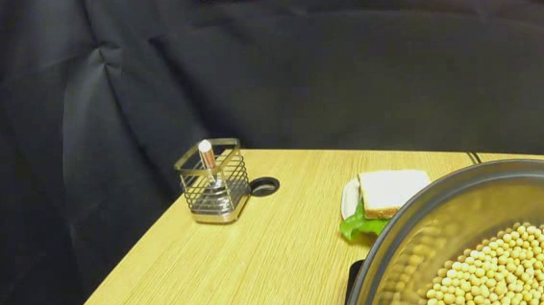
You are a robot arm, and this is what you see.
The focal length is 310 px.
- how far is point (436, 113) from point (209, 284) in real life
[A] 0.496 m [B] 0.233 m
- A
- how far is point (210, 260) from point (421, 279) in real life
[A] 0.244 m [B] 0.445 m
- A
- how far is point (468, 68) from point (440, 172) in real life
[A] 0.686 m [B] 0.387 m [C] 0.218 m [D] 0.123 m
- C
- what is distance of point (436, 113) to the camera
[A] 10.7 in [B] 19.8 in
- B
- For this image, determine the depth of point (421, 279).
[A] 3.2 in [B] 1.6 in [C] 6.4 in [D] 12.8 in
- C
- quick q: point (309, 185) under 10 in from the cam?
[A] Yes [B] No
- B
